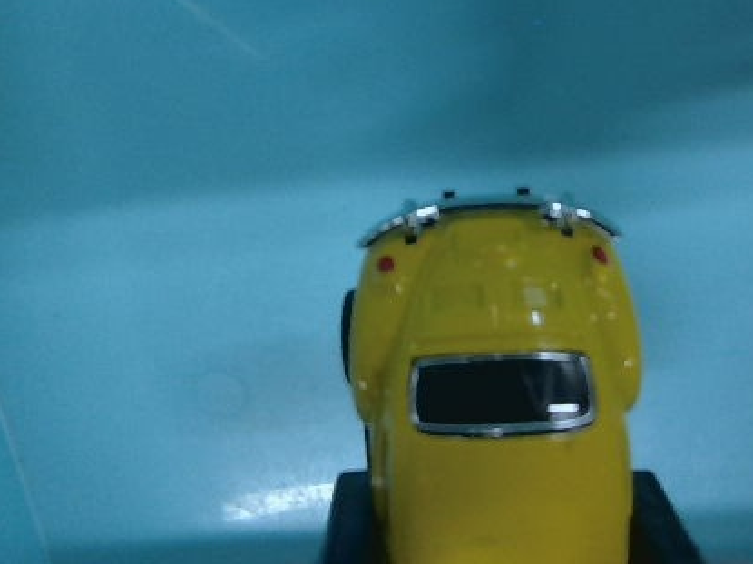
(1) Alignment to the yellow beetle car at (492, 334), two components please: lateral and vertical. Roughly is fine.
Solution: 0 centimetres to the left; 4 centimetres up
